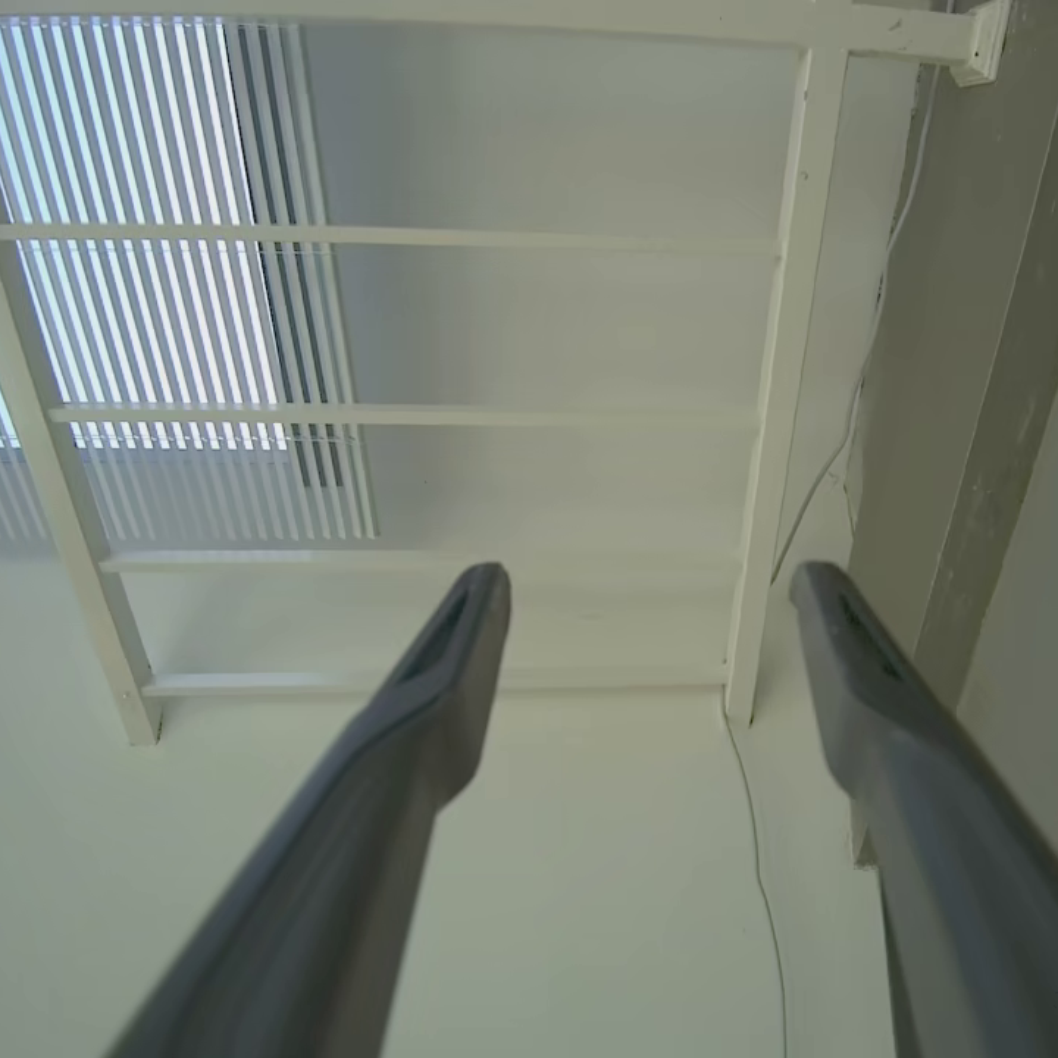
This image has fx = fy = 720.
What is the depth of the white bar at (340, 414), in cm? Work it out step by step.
Actual span ≈ 84.7 cm
Endpoints: (47, 412), (756, 419)
Apparent span = √((756 - 47)² + (419 - 412)²) = 709 px
Distance = focal length × actual span / apparent span = 720 × 84.7 / 709 = 86.0 cm
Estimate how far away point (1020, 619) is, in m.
0.798
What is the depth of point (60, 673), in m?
1.061
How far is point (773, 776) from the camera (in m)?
1.086
